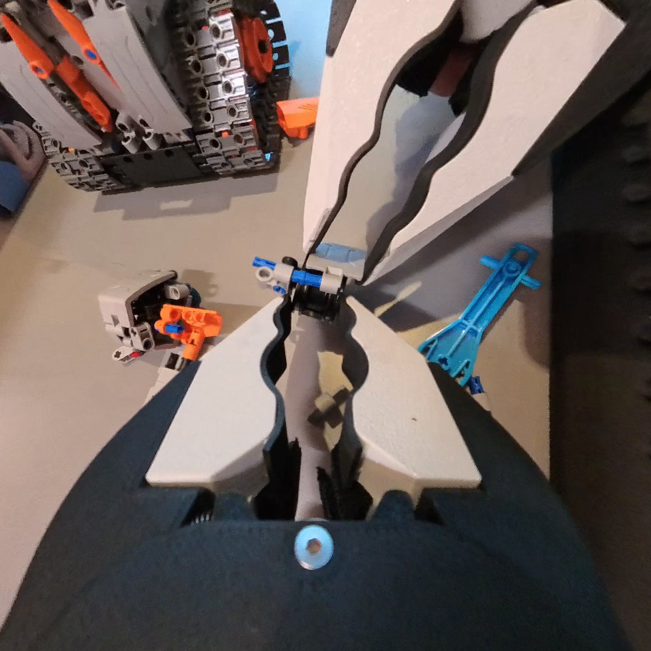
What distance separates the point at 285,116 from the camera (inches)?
8.4
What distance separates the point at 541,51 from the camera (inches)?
3.6
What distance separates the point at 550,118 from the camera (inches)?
3.9
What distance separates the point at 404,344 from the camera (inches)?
4.0
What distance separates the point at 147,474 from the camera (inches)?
2.4
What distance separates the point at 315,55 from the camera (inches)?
10.0
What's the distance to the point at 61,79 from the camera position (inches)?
6.9
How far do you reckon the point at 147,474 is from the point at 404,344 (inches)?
3.0
